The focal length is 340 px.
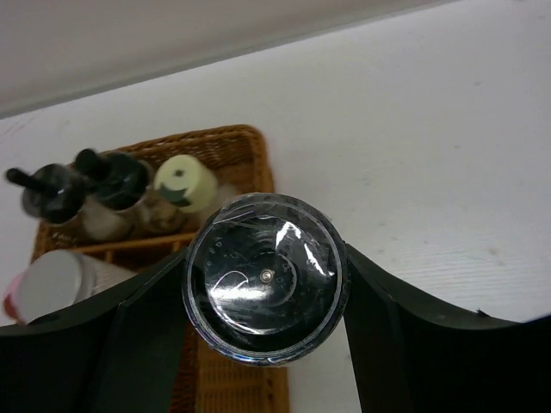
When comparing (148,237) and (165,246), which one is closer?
(165,246)

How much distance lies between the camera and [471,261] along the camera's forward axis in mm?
330

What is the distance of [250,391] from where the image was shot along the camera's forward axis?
330 mm

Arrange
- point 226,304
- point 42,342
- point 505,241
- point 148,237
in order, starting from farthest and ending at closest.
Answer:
point 148,237, point 505,241, point 226,304, point 42,342

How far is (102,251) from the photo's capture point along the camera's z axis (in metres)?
0.375

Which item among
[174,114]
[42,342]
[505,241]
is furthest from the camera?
[174,114]

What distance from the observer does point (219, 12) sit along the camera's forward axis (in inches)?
19.20

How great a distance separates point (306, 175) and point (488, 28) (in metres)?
0.299

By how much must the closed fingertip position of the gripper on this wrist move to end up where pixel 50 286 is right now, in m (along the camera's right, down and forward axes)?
(-0.166, 0.039, 0.104)

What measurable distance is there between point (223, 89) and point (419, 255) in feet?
1.162

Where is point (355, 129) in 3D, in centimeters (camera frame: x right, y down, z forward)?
(9.6, -9.9, 41.8)

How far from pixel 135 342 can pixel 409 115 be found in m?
0.402

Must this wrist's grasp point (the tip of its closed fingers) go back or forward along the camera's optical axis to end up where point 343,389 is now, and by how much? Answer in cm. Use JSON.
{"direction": "forward", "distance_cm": 16.8}

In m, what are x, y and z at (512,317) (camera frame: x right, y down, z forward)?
(0.214, 0.098, 0.304)

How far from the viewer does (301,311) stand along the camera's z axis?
12.0 centimetres

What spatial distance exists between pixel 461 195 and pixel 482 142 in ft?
0.230

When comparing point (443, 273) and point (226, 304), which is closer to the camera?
point (226, 304)

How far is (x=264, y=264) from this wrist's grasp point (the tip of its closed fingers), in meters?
0.023

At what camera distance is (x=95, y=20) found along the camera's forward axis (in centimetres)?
48.9

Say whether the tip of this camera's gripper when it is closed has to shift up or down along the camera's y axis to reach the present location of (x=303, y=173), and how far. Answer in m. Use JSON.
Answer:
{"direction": "up", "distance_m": 0.063}

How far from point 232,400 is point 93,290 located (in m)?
0.175

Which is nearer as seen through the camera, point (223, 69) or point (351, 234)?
point (351, 234)

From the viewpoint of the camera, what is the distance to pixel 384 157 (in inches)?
15.52

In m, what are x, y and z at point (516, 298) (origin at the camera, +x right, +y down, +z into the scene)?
(0.221, 0.083, 0.309)

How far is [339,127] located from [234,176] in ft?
0.476

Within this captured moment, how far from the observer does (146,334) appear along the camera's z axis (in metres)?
0.094

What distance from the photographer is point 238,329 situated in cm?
12.1
